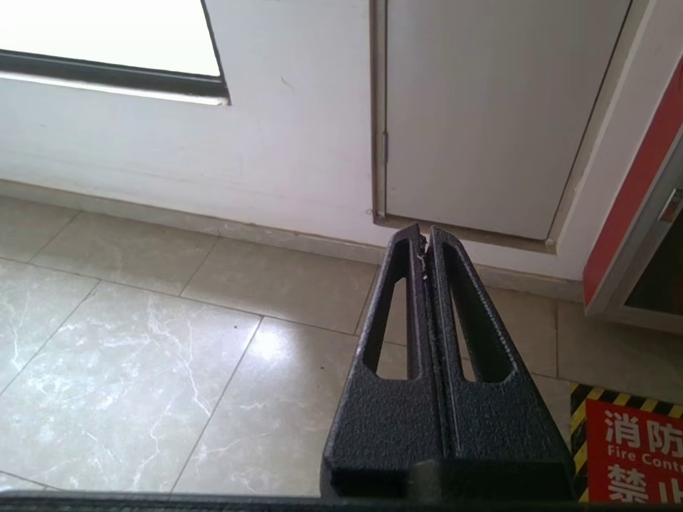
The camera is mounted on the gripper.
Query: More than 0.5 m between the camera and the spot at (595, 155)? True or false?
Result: true
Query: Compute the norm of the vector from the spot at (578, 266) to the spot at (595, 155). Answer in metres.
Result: 0.38 m
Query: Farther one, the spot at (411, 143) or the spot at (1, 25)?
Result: the spot at (1, 25)
